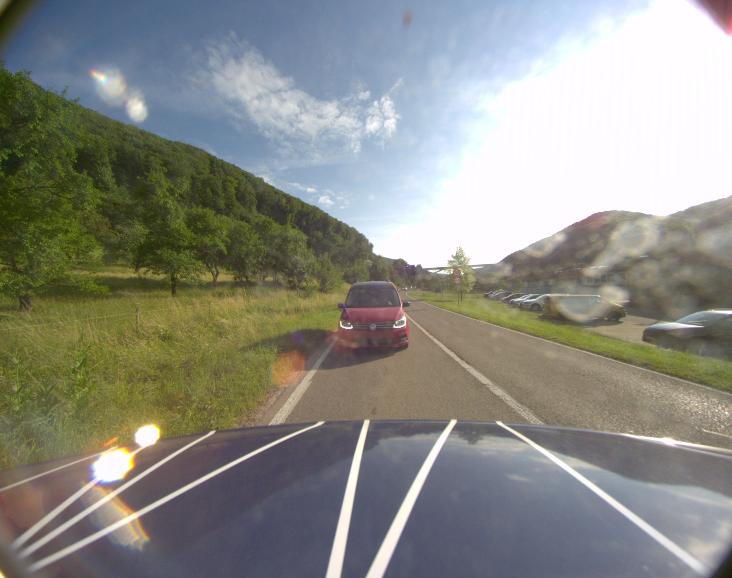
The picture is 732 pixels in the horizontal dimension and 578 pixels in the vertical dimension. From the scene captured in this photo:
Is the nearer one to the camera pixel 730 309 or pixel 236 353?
pixel 236 353

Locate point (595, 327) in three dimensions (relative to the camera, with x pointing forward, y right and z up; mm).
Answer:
(16962, 15063, -2326)

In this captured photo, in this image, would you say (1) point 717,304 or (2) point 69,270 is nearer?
(2) point 69,270

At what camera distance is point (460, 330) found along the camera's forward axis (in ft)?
32.3

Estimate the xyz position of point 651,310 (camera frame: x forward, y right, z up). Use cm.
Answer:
(2369, 2620, -174)

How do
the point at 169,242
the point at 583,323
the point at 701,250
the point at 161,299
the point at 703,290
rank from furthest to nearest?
the point at 701,250 → the point at 703,290 → the point at 583,323 → the point at 169,242 → the point at 161,299

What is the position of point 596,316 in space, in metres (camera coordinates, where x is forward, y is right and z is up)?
(18.54, 16.53, -1.77)

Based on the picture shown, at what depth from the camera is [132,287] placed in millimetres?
19987

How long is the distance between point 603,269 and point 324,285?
161 feet

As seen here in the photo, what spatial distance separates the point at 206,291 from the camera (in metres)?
21.9

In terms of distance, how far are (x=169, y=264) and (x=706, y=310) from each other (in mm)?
40259

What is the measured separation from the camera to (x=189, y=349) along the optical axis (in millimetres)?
6723

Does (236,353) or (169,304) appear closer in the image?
(236,353)

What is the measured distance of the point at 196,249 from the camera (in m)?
19.8

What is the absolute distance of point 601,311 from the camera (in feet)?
60.6

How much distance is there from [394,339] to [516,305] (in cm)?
3046

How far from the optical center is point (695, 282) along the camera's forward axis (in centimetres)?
2015

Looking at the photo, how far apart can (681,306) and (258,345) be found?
115ft

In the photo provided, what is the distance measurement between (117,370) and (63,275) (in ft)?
42.5

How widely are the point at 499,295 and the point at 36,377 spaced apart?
5328 centimetres

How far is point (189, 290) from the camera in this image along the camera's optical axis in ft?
68.8

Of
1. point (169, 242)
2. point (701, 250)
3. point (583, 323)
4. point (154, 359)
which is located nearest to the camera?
point (154, 359)

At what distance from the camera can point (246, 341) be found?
324 inches
